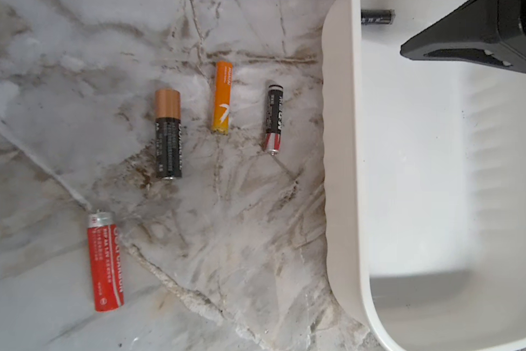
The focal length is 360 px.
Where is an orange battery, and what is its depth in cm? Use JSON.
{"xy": [221, 103], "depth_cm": 22.2}
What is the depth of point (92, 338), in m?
0.192
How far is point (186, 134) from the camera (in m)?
0.222
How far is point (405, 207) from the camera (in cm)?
27.7
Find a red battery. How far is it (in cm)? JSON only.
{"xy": [102, 238], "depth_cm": 19.0}
